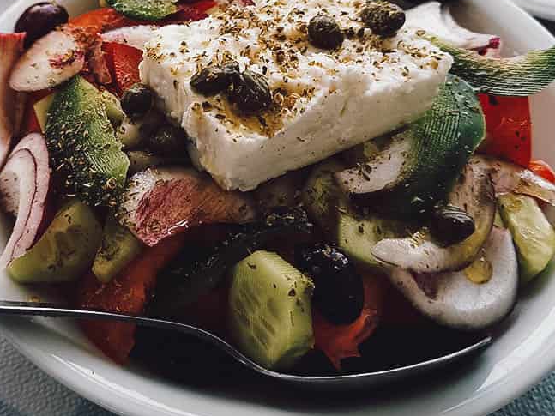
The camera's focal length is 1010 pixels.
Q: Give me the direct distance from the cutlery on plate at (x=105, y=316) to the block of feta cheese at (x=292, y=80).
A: 8.6 centimeters
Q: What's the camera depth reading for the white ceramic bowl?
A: 24.4 centimeters
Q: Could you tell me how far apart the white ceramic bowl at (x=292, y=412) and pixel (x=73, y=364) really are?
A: 5.5 centimeters
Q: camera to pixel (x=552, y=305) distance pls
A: 26.1 centimeters
